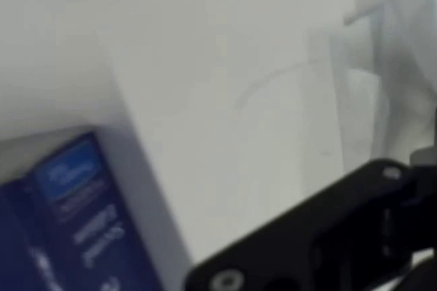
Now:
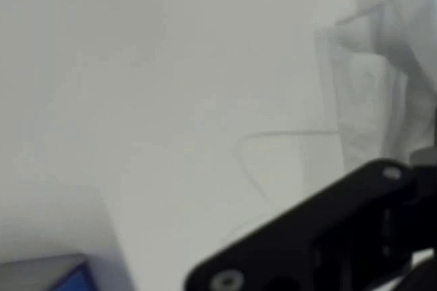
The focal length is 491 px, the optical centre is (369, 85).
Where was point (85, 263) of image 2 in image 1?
[93, 133]
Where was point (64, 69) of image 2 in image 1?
out of view
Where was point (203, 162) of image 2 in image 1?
[216, 10]
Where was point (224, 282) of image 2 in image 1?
on the gripper
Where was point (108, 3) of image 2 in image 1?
out of view
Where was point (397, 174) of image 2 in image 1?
on the gripper
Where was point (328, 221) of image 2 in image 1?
on the gripper
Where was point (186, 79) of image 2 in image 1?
out of view
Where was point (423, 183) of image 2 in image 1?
on the gripper
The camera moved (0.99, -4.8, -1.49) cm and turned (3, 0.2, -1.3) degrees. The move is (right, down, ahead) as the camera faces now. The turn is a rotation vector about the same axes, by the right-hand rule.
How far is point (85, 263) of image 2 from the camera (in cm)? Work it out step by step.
Match in image 1: (93, 133)
Lens distortion: small
With the camera's turn undone = (93, 133) rotated by (-3, -0.2, 1.3) degrees = (88, 153)
Shift in y = 153 - 263 = -110 px
Pixels from centre = 153 - 85 = 68 px
Depth = (focal length * move down - pixels from centre * move ahead) / shift = (491 * (-4.8) - 68 * (-1.49)) / (-110) = (-2356.8 - (-101.32)) / (-110) = -2255.48 / (-110) = 20.5 cm
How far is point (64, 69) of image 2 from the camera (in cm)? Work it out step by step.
Match in image 1: out of view, so can't triangulate
Depth: about 18.2 cm
